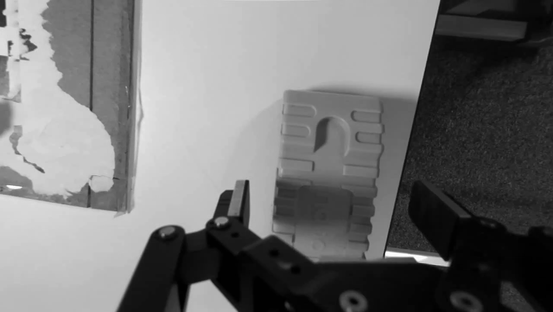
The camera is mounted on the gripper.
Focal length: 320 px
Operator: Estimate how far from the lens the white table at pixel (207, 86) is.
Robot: Roughly 222 mm.
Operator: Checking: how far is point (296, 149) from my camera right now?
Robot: Roughly 177 mm.
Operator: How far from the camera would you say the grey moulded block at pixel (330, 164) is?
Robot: Roughly 178 mm.
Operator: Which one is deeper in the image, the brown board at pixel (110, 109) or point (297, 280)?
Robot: The brown board at pixel (110, 109).
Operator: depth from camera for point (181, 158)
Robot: Roughly 235 mm.
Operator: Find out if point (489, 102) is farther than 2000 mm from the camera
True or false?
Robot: False.
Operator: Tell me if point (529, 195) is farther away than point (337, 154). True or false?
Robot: True.
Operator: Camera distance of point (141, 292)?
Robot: Roughly 82 mm.
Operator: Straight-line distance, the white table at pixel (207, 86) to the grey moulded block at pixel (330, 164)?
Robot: Roughly 106 mm.
